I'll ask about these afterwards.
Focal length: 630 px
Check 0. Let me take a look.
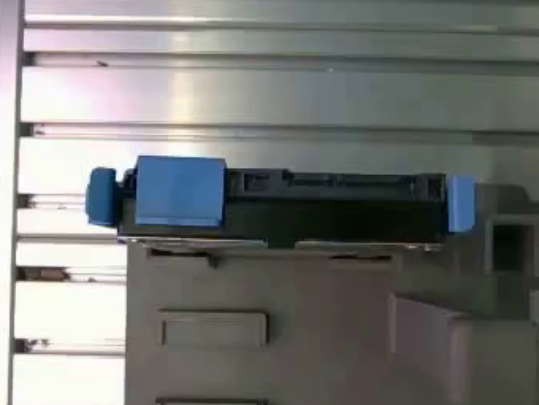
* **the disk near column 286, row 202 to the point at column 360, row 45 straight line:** 191 millimeters
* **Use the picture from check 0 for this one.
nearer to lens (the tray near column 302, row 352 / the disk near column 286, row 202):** the disk
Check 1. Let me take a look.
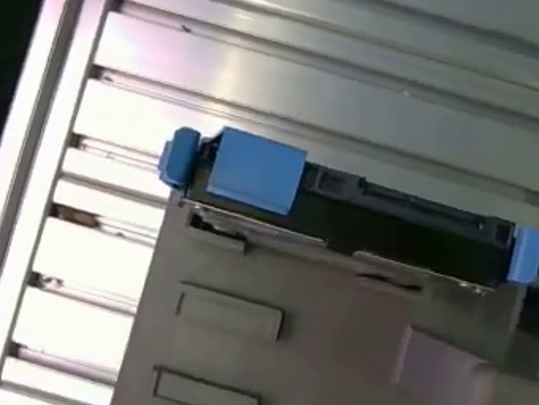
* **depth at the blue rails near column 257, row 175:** 189 millimeters
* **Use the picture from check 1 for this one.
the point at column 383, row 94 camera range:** 354 millimeters
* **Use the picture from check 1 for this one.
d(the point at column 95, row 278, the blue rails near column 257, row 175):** 187 millimeters
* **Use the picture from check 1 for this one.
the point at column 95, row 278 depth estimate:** 344 millimeters
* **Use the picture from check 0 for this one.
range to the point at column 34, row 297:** 343 millimeters
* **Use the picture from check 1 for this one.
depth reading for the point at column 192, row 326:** 332 millimeters
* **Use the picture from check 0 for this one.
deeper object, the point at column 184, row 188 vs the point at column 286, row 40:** the point at column 286, row 40
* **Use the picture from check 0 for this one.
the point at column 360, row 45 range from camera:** 356 millimeters
